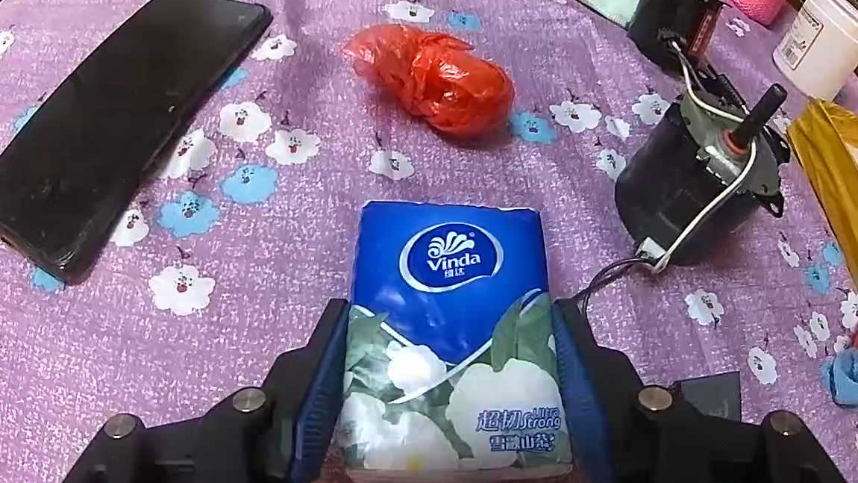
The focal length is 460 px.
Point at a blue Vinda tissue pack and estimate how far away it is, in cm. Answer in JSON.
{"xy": [451, 369], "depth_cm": 9.9}
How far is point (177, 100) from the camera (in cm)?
16.2
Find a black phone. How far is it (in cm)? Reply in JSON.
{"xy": [66, 177], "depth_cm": 12.8}
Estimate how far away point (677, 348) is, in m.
0.152
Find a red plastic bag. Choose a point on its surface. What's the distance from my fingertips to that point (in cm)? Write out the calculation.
Where the fingertips would meet: at (451, 309), depth ≈ 13.1 cm
Red plastic bag: at (459, 92), depth ≈ 17.4 cm
Forward = object depth − fingertip depth = 17.4 − 13.1 = 4.3 cm
Right of the fingertips ≈ 0.3 cm
Down from the fingertips ≈ -7.2 cm
Total distance = √(forward² + right² + down²) = √(4.3² + 0.3² + (-7.2)²) = 8.4 cm
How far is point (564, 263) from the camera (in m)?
0.166
